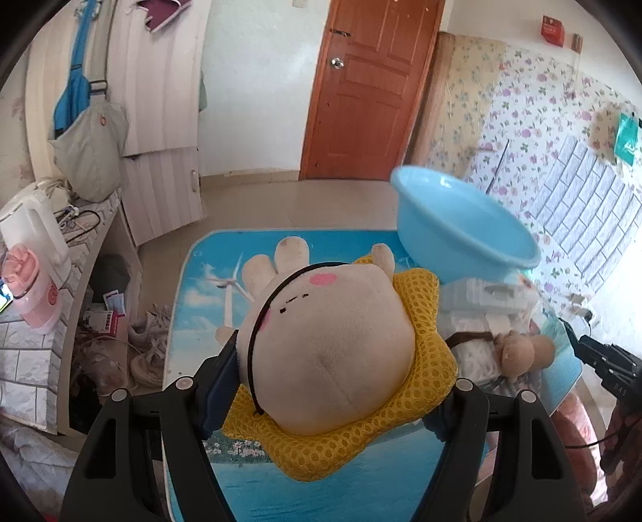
pixel <220, 222> distance to camera: 119.3 cm
depth at pixel <376, 370>: 7.3 cm
pixel <230, 76> camera distance: 98.7 cm
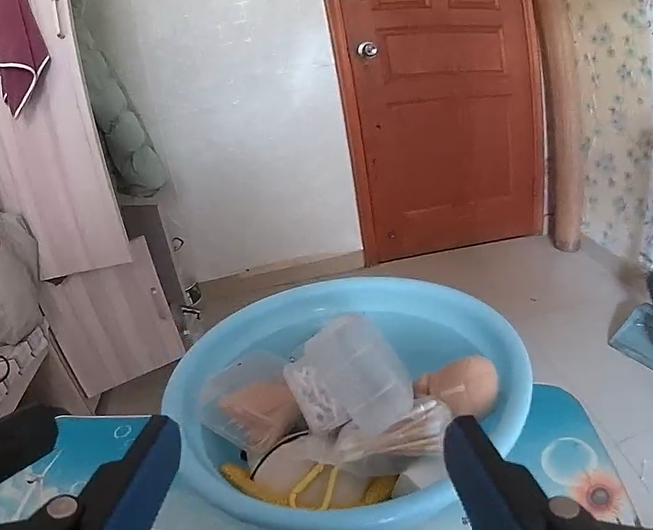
pixel <399, 456> distance to camera: 22.9 cm
depth at pixel <310, 241>: 172.7 cm
pixel <87, 436> camera distance: 36.9 cm
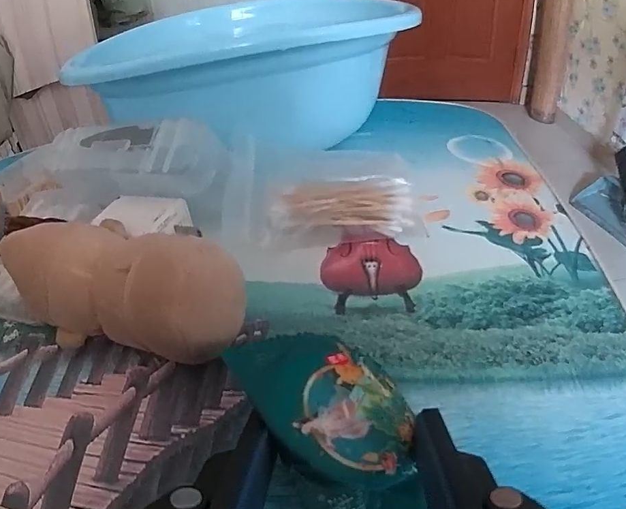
pixel <319, 272> distance to camera: 18.5 cm
depth at pixel <94, 129>: 20.3 cm
pixel <264, 433> camera distance: 9.7 cm
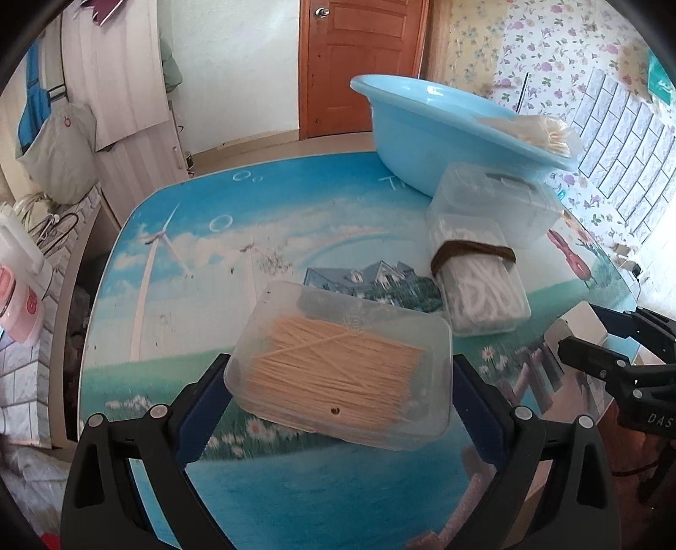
pixel <458, 235> distance to camera: 15.0 cm
depth at pixel <135, 243>: 18.0 cm
pixel <508, 380> camera distance: 12.1 cm
